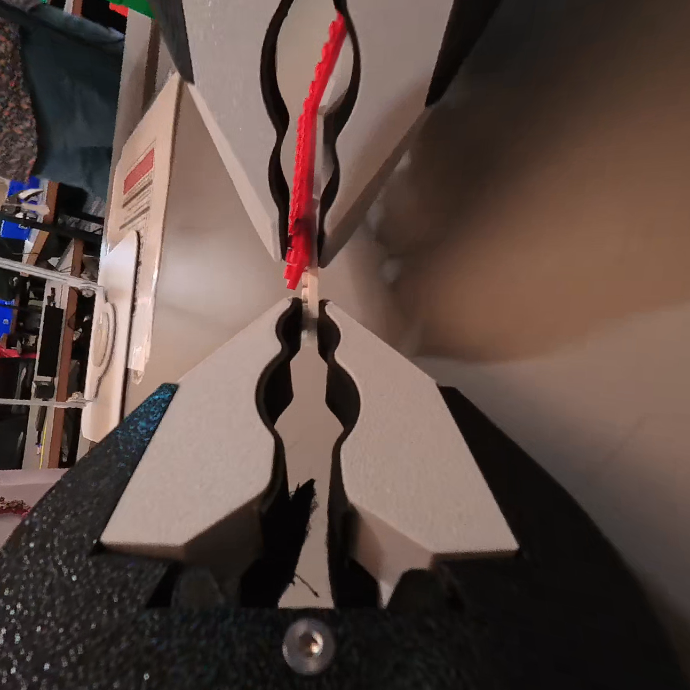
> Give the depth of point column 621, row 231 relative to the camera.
approximately 4.4 in
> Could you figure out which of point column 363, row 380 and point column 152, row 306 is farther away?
point column 152, row 306
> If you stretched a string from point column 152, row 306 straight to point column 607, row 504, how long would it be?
approximately 14.1 in
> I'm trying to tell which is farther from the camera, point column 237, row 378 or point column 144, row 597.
point column 237, row 378
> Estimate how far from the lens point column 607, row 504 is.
approximately 4.2 in
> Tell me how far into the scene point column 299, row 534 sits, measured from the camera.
approximately 7.2 in
